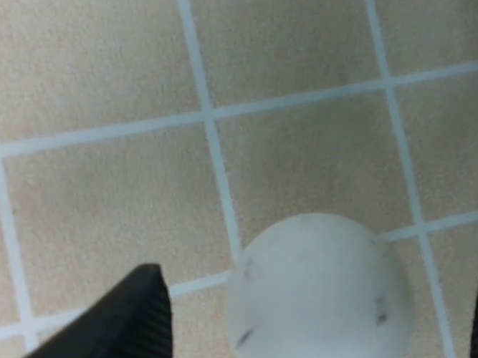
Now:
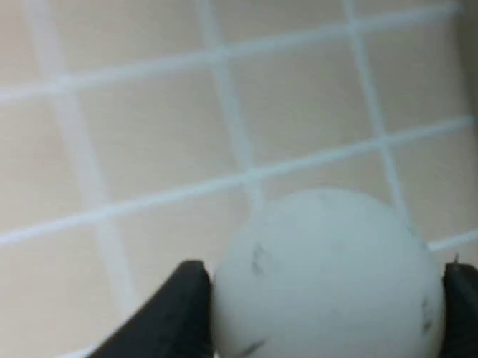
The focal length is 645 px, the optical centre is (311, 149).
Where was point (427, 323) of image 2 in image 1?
moved
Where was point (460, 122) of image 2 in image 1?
out of view
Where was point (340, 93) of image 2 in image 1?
[333, 16]
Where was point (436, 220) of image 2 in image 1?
[455, 189]
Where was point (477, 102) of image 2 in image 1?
out of view
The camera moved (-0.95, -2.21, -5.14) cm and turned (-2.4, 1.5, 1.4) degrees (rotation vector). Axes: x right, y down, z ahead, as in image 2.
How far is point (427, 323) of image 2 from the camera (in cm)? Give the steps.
In image 1: it moved, so can't triangulate
Depth ≈ 10.3 cm
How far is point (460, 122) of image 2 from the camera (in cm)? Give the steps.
In image 1: out of view, so can't triangulate
Depth ≈ 22.6 cm
